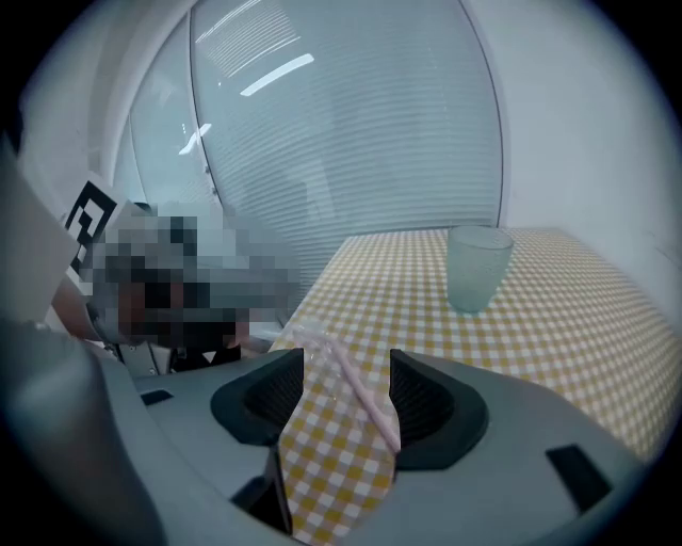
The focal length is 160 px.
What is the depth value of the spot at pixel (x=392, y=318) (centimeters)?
It's roughly 21 cm from the lens.
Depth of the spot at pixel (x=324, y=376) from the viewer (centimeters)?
I'd estimate 16 cm.
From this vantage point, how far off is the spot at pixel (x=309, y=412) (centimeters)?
Close to 12 cm.
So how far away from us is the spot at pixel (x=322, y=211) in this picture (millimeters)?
Somewhere near 551 mm.
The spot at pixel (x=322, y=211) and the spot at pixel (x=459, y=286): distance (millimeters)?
About 493 mm, straight-line.
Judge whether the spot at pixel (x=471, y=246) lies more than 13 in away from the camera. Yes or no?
no
